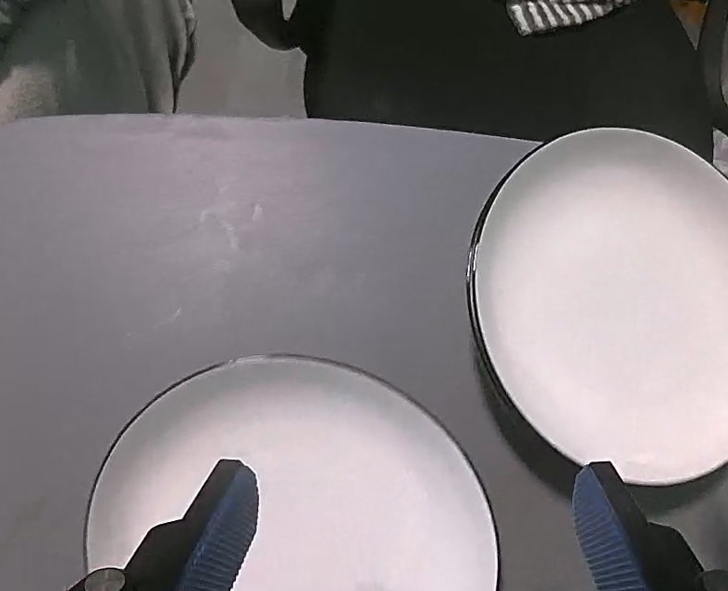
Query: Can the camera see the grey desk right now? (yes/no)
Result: Yes
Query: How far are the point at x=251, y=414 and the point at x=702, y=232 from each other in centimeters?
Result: Approx. 23.5 cm
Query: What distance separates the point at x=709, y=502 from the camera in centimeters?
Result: Approx. 24.1 cm
